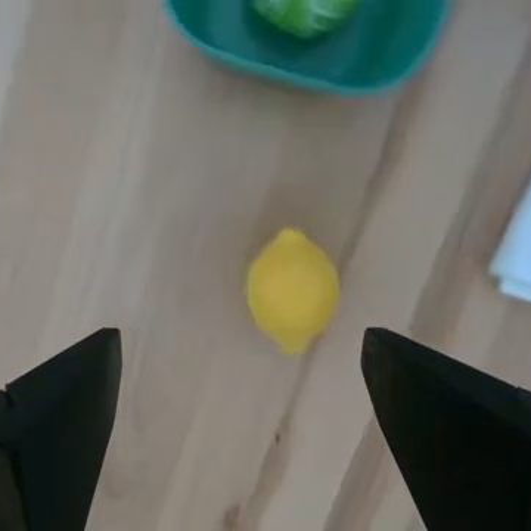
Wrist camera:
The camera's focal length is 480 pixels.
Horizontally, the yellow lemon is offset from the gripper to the right.
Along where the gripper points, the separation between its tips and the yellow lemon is 100 millimeters.
